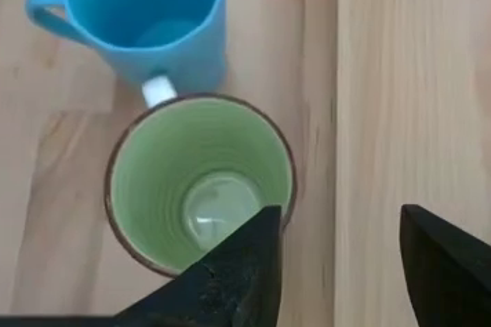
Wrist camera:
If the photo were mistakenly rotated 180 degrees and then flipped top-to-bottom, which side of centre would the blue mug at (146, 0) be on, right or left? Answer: right
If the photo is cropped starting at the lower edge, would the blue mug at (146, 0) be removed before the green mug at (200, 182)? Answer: no
